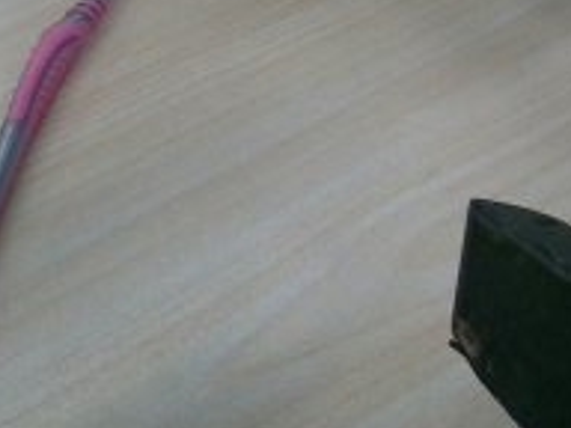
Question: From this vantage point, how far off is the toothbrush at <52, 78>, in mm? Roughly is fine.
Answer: ~168mm

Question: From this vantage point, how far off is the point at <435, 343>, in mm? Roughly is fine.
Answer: ~148mm

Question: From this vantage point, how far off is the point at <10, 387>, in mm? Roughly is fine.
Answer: ~130mm

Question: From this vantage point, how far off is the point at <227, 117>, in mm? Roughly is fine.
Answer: ~173mm

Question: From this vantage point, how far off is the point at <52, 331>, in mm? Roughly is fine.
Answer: ~137mm

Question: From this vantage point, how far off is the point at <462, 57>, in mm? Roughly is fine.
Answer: ~193mm

